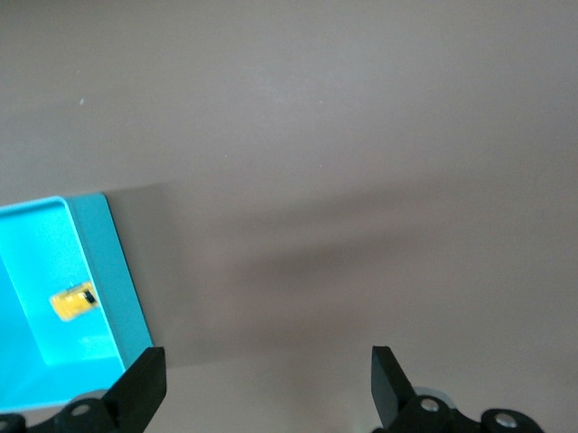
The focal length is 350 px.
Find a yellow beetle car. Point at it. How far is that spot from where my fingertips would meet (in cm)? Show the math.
Where the fingertips would meet: at (269, 352), depth ≈ 16.4 cm
Yellow beetle car: at (75, 300), depth ≈ 58.5 cm
Forward = object depth - fingertip depth = 58.5 - 16.4 = 42.1 cm
Right of the fingertips ≈ -35.4 cm
Down from the fingertips ≈ 7.3 cm
Distance = √(forward² + right² + down²) = √(42.1² + (-35.4)² + 7.3²) = 55.5 cm
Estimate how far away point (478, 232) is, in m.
0.537
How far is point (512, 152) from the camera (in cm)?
50.5
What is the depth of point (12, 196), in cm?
58.0
